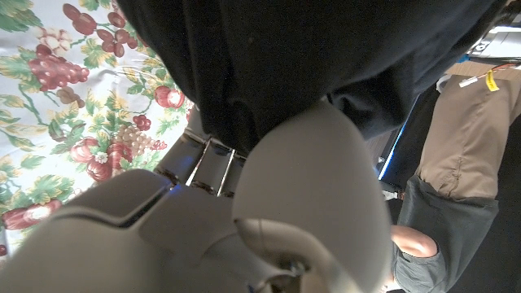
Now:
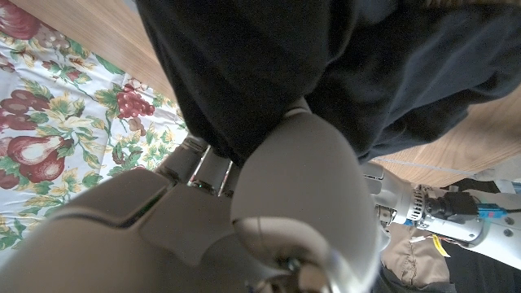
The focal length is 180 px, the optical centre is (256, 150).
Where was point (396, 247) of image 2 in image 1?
[442, 163]
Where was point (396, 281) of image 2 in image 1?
[431, 192]
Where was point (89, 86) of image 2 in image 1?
out of view
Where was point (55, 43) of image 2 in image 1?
out of view
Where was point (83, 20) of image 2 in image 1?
out of view
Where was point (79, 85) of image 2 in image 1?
out of view
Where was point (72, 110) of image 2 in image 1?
out of view
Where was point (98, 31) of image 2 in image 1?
out of view
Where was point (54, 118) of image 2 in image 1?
out of view
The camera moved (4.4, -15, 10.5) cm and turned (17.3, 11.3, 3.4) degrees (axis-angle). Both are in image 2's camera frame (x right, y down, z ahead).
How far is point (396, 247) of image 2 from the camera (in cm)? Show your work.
Same point in image 1: (442, 163)
Lens distortion: small, but non-square pixels can throw off triangulation
Depth ≈ 88.4 cm
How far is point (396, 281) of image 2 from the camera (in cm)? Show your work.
Same point in image 1: (431, 192)
Lens distortion: small, but non-square pixels can throw off triangulation
Depth ≈ 88.3 cm
